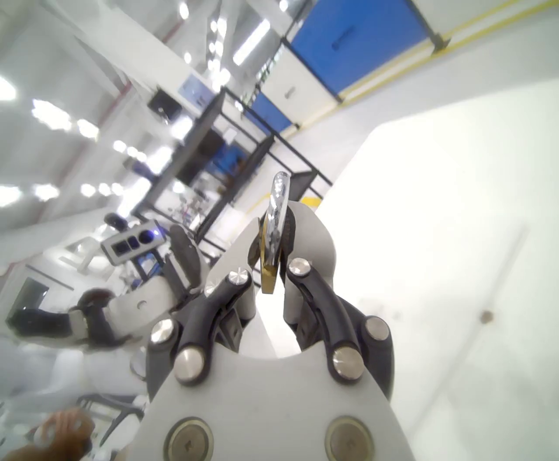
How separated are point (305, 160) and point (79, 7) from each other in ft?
10.133

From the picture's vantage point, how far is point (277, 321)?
0.434m

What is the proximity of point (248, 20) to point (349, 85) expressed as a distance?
128.23 inches

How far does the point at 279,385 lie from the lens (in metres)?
0.060

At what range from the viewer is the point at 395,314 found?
0.256m

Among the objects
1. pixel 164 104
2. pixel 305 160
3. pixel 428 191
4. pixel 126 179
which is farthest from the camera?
pixel 126 179

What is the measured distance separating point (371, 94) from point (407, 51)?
484 mm

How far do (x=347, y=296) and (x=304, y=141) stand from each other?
364.6cm

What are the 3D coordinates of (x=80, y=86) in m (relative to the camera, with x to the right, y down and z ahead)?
(-3.149, -2.174, 3.129)

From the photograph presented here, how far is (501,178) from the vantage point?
0.781ft

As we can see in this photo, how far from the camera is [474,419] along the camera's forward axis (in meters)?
0.150

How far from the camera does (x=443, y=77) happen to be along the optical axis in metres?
1.441

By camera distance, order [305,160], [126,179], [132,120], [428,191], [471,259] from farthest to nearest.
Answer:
[126,179] → [132,120] → [305,160] → [428,191] → [471,259]

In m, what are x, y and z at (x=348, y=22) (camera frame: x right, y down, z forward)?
(0.716, -1.971, 1.965)

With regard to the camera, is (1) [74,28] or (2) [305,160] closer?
(2) [305,160]

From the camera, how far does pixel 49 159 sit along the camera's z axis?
3592 mm

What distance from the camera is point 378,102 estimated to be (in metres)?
2.075

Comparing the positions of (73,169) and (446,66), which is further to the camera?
(73,169)

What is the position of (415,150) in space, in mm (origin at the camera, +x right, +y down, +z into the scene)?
(264, -134, 387)

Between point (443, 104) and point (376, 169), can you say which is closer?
point (376, 169)

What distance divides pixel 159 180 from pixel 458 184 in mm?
1203

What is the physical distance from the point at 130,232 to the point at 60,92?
4503 mm

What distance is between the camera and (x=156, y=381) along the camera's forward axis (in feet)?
0.203
